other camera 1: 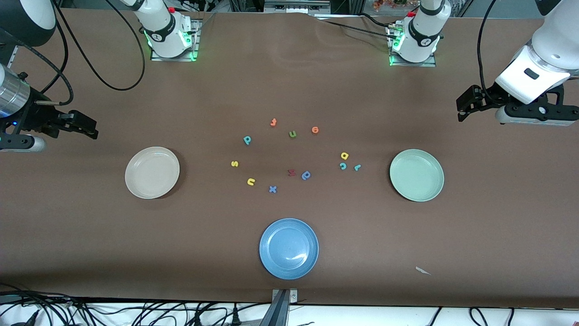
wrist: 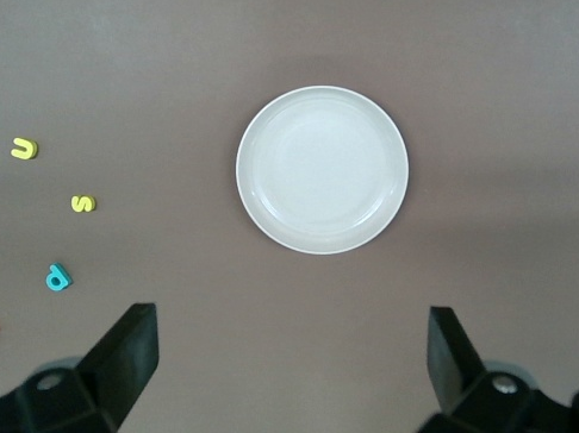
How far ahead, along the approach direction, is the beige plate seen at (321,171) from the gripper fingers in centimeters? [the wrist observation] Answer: 39 centimeters
